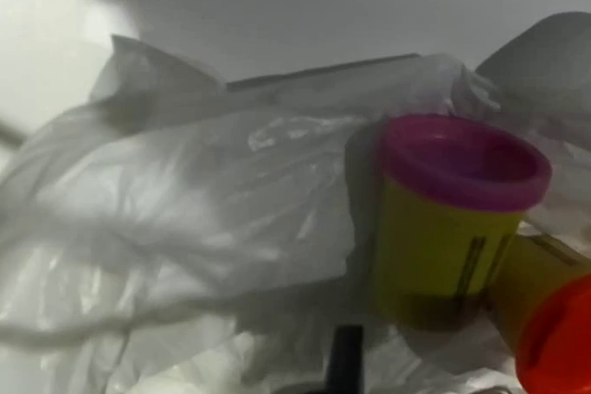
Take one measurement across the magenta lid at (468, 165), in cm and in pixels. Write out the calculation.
True span ≈ 4.9 cm
Opposite edges: (380, 143), (548, 185)
Span in the image = √((548 - 380)² + (185 - 143)²) = 173 px
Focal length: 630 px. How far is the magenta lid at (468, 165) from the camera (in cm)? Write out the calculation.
Depth = focal length × true span / span in the image = 630 × 4.9 / 173 = 17.8 cm
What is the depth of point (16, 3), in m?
0.16
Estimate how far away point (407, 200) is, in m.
0.18
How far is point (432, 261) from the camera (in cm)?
18.7
